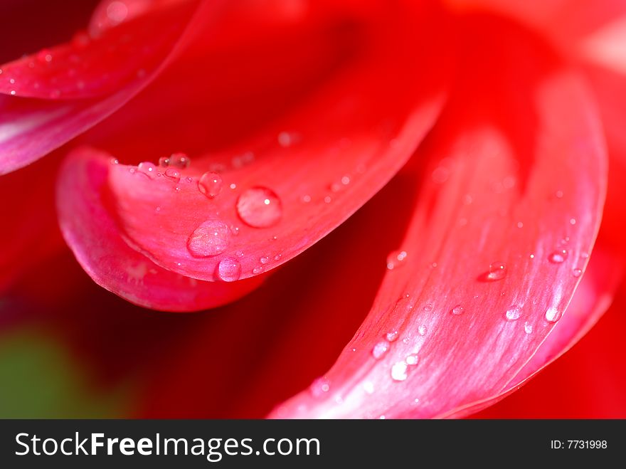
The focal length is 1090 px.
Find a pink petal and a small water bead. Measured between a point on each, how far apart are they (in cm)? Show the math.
Pink petal: at (479, 230), depth: about 7.0 cm
Small water bead: at (260, 207), depth: about 6.8 cm
Difference across the image: about 1.4 cm
Depth difference = 7.0 - 6.8 = 0.2 cm
Total distance = sqrt(difference across the image^2 + depth difference^2) = sqrt(1.4^2 + 0.2^2) = 1.4 cm
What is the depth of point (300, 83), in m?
0.083
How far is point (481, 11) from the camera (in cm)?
7.8
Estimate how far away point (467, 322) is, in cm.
6.3
